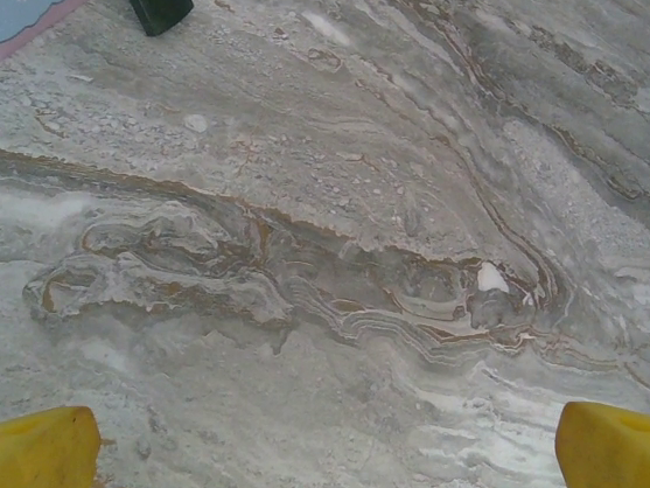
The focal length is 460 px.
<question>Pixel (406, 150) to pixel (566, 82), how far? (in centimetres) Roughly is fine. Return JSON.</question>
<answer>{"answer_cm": 20}</answer>
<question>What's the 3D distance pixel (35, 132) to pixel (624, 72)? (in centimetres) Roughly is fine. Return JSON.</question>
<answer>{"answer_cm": 48}</answer>
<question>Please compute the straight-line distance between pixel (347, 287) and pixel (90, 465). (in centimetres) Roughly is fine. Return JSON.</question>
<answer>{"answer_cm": 14}</answer>
